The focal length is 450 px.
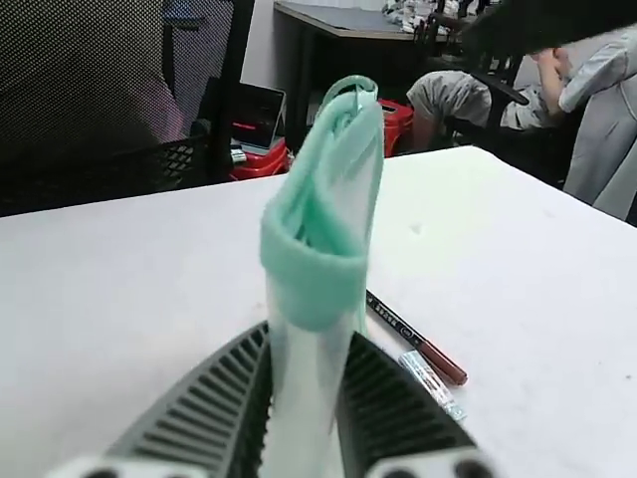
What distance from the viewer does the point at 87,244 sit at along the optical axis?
0.410m

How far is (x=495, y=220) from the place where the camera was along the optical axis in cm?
55.2

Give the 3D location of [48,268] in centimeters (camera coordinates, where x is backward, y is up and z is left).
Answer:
(-37.8, -2.3, 22.7)

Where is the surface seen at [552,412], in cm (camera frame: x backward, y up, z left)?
(-31.3, -11.9, -16.2)

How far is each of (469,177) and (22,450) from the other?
598 mm

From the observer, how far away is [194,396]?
9.5 cm

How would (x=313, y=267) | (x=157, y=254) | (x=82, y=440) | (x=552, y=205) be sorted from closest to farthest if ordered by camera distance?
(x=313, y=267)
(x=82, y=440)
(x=157, y=254)
(x=552, y=205)

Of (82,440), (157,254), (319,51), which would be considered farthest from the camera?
(319,51)

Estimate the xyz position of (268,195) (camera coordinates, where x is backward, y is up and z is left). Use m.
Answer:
(-0.532, 0.054, 0.060)

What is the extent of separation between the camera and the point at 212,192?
1.700ft

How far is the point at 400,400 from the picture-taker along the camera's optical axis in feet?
0.319

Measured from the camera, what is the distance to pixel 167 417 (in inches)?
3.50

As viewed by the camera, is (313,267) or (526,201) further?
(526,201)

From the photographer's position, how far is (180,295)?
0.372 m

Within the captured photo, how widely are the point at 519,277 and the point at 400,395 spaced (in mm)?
398

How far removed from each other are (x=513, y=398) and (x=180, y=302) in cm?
26.2

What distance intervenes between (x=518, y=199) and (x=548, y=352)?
0.971 feet

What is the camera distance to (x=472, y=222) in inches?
21.32

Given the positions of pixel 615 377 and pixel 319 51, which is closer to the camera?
pixel 615 377

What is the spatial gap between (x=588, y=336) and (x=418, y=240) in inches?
7.18

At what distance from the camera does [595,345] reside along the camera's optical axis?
375 millimetres

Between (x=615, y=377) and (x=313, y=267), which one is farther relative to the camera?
(x=615, y=377)

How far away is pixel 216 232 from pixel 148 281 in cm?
9.3
